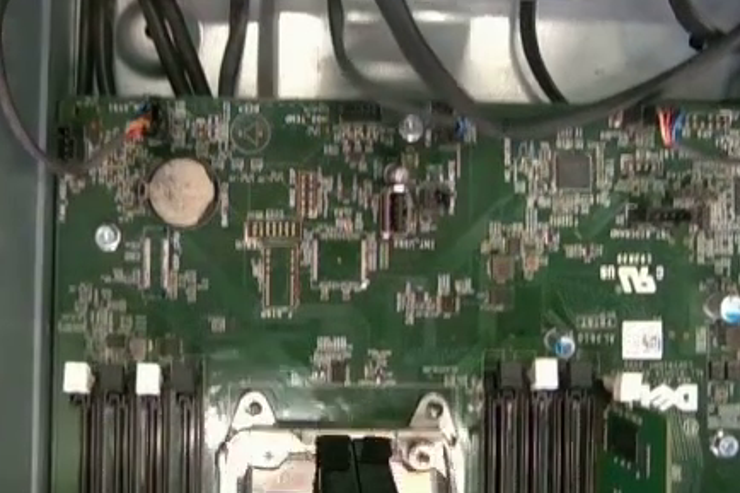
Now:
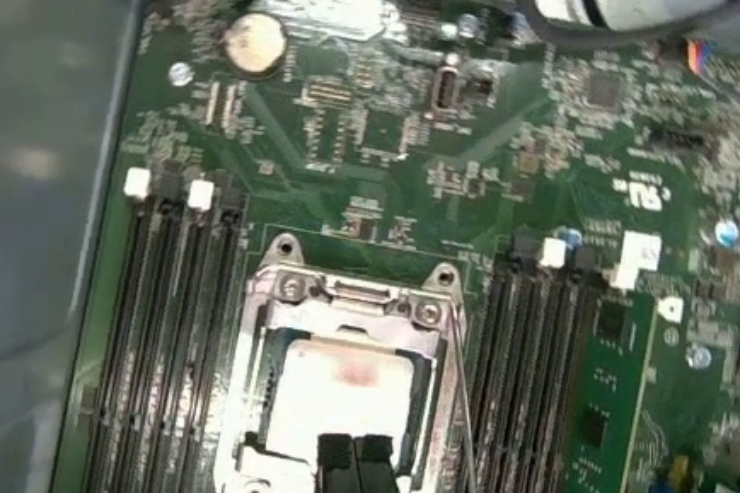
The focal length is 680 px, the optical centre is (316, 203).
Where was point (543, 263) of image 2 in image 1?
[536, 386]
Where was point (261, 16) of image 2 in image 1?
[184, 161]
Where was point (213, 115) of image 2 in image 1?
[151, 276]
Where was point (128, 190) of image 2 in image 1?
[68, 387]
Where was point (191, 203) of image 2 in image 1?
[140, 390]
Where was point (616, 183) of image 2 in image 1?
[603, 271]
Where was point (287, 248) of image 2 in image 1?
[256, 407]
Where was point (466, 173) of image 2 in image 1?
[437, 289]
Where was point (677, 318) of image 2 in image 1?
[694, 406]
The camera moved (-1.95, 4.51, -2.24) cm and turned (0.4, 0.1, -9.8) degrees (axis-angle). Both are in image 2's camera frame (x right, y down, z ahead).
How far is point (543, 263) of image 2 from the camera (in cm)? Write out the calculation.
Same point in image 1: (536, 386)
Lens distortion: small
Corrected for the turn = (536, 386) rotated by (-0.4, -0.1, 9.8) degrees = (500, 426)
Parallax in y = 426 - 263 = 163 px
Pixels from centre = 426 - 203 = 223 px
Depth = (focal length · move down - pixels from centre · move ahead) / parallax = (680 · 4.51 - 223 · (-2.24)) / 163 = (3066.8 - (-499.52)) / 163 = 3566.32 / 163 = 21.9 cm
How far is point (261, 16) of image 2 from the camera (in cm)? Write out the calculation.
Same point in image 1: (184, 161)
Lens distortion: small
Corrected for the turn = (184, 161) rotated by (-0.4, -0.1, 9.8) degrees = (192, 144)
Parallax in y = 144 - 16 = 128 px
Pixels from centre = 144 - 203 = -59 px
Depth = (focal length · move down - pixels from centre · move ahead) / parallax = (680 · 4.51 - (-59) · (-2.24)) / 128 = (3066.8 - 132.16) / 128 = 2934.64 / 128 = 22.9 cm
